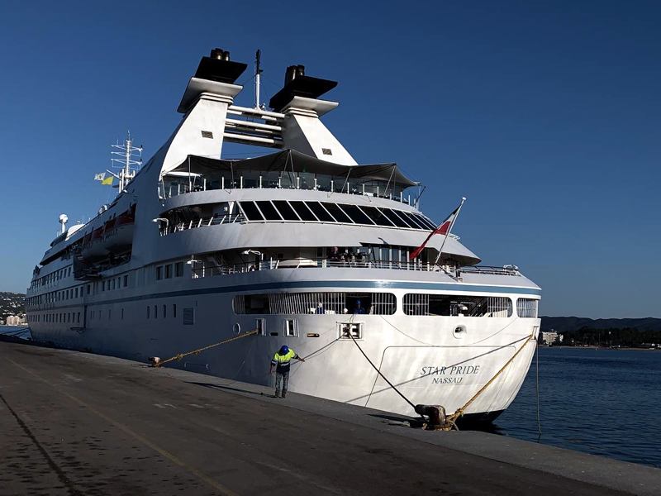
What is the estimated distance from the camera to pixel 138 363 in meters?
30.1

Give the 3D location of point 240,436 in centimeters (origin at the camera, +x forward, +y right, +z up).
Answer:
(1223, -173, -363)

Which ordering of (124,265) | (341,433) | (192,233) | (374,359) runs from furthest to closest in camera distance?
(124,265) → (192,233) → (374,359) → (341,433)

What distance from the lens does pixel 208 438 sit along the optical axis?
1188 centimetres

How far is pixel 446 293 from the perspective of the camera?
2073cm

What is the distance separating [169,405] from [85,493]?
27.2ft

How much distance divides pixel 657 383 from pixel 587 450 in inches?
1748

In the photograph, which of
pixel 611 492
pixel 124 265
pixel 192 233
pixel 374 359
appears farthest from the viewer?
pixel 124 265

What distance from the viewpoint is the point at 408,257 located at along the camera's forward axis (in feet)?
81.2

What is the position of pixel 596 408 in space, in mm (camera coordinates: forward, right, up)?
(39094, 16376, -9907)

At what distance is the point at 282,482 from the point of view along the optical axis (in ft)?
28.9

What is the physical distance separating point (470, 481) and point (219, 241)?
17675 mm

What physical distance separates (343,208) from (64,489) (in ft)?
65.9

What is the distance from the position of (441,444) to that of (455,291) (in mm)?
9400

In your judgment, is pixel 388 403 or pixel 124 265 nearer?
pixel 388 403

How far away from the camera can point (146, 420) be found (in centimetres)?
1377

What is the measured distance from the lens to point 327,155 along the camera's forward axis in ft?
119

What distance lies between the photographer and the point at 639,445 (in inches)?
1065

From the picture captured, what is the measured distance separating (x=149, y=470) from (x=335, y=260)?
1369cm

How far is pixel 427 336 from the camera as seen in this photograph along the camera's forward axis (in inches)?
786

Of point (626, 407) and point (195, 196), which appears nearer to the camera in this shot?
point (195, 196)

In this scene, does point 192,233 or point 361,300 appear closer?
point 361,300

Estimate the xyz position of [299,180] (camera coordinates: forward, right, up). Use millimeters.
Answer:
(30812, -1506, 3272)
